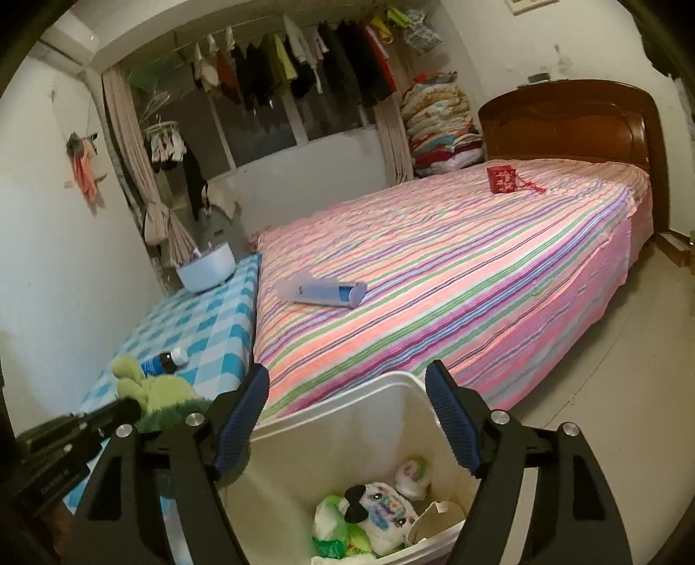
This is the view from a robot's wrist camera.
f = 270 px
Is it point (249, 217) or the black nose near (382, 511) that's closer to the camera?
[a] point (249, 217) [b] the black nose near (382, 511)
b
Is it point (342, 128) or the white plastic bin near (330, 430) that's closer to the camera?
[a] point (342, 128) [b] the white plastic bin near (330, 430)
b
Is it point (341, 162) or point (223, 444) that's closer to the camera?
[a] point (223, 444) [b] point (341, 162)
a
